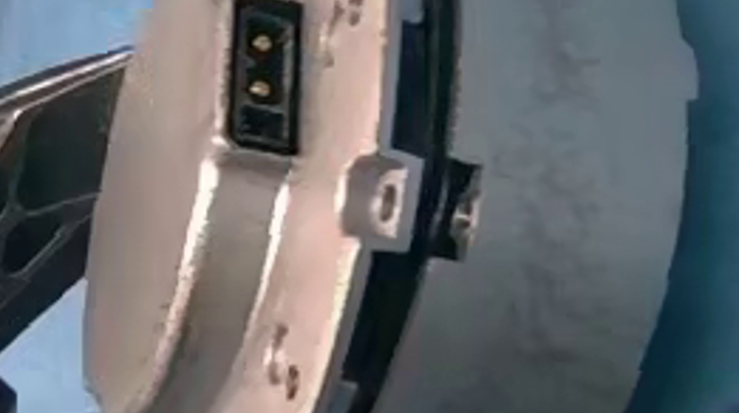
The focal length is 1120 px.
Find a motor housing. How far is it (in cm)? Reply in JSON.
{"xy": [528, 210], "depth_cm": 10.7}
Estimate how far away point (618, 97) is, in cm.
11.1
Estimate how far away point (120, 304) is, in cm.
13.3
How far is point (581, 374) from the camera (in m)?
0.113
